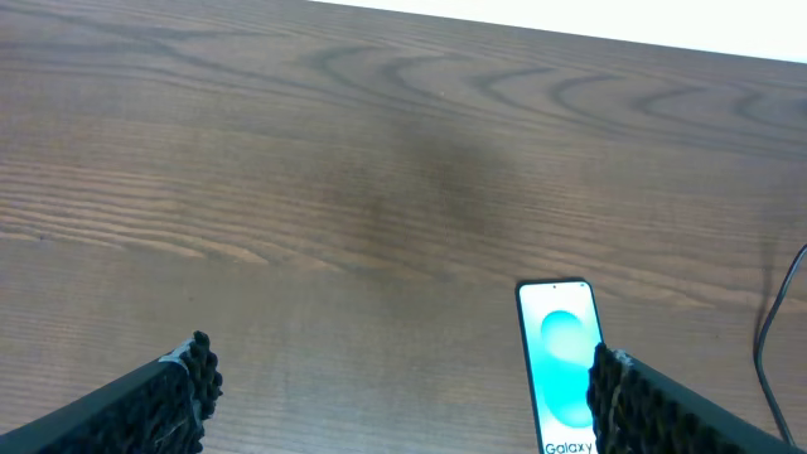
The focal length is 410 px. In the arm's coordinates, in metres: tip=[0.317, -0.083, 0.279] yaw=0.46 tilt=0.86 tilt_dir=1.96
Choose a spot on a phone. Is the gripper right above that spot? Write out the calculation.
Phone: pixel (561, 334)
Going straight down, the gripper lands at: (374, 394)
Error right in the picture ≈ 0.173 m
Error up in the picture ≈ 0.054 m
Picture right, in the arm's axes = (cos(yaw), sin(yaw)) = (cos(0.46), sin(0.46)) = (0.896, 0.444)
Picture up, in the arm's axes = (-sin(yaw), cos(yaw)) = (-0.444, 0.896)
Move = error right * picture right + error up * picture up = 0.173 * (0.896, 0.444) + 0.054 * (-0.444, 0.896) = (0.131, 0.125) m
New position = tip + move = (0.317, -0.083) + (0.131, 0.125) = (0.448, 0.042) m
Length of the move = sqrt(0.131^2 + 0.125^2) = 0.181 m
Lined up (within 0.02 m)? 0.181 >= 0.02, so no
